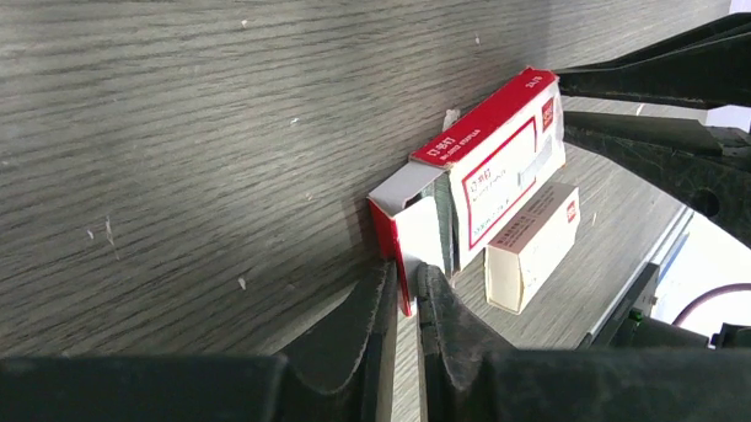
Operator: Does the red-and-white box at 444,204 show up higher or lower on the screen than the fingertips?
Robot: The red-and-white box at 444,204 is higher in the picture.
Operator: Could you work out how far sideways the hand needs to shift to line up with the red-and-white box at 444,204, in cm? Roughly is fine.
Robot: Best guess: 1 centimetre to the right.
